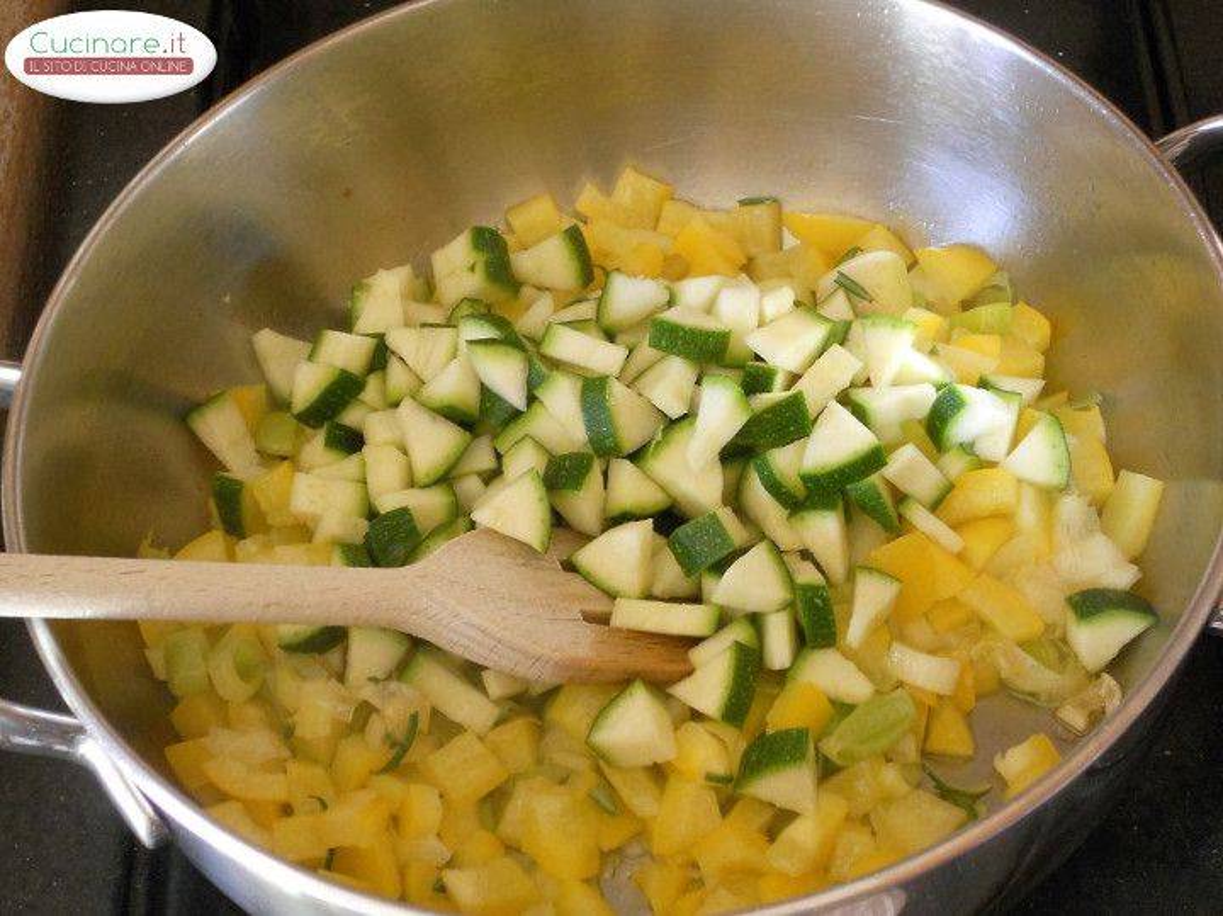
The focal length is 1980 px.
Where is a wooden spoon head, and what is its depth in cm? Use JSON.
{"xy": [537, 617], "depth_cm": 46.3}
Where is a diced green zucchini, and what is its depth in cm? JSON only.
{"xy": [663, 617], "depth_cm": 46.7}
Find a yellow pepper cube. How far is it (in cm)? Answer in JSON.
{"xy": [828, 231], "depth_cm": 55.3}
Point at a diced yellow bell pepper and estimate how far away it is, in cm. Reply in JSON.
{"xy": [563, 833], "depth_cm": 44.7}
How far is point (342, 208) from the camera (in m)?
0.548
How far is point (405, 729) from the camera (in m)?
0.471
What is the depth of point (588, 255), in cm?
54.1
